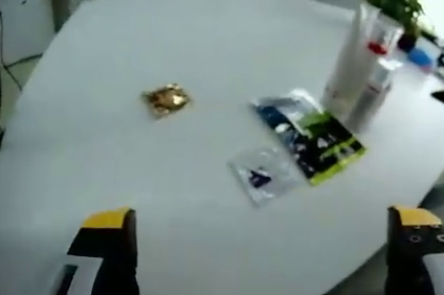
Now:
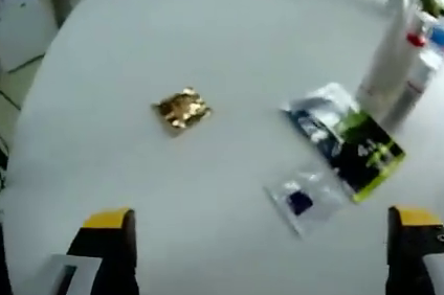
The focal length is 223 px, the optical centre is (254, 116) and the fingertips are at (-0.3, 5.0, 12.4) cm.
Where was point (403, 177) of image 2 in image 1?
[362, 168]
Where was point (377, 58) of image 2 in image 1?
[339, 63]
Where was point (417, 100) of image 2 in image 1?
[380, 103]
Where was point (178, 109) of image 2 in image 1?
[163, 98]
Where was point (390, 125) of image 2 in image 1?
[353, 125]
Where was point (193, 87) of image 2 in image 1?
[177, 83]
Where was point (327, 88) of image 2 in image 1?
[296, 92]
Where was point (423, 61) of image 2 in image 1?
[382, 65]
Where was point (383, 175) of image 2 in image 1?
[342, 164]
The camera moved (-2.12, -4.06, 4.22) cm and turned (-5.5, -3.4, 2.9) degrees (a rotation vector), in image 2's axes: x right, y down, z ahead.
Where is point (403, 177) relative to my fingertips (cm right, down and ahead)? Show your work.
Match in image 1: (362, 168)
Lens distortion: too large to triangulate
Estimated depth ≈ 23.6 cm
Right of the camera ≈ 19.5 cm
Down from the camera ≈ 8.0 cm
From the fingertips = (right, down, depth) - fingertips = (19.5, 8.0, 23.6) - (-0.3, 5.0, 12.4) = (19.8, 3.0, 11.2) cm
Between the fingers? no
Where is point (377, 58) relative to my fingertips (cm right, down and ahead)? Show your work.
Match in image 1: (339, 63)
Lens distortion: too large to triangulate
Estimated depth ≈ 25.6 cm
Right of the camera ≈ 16.3 cm
Down from the camera ≈ -7.7 cm
From the fingertips = (right, down, depth) - fingertips = (16.3, -7.7, 25.6) - (-0.3, 5.0, 12.4) = (16.6, -12.7, 13.2) cm
Between the fingers? no
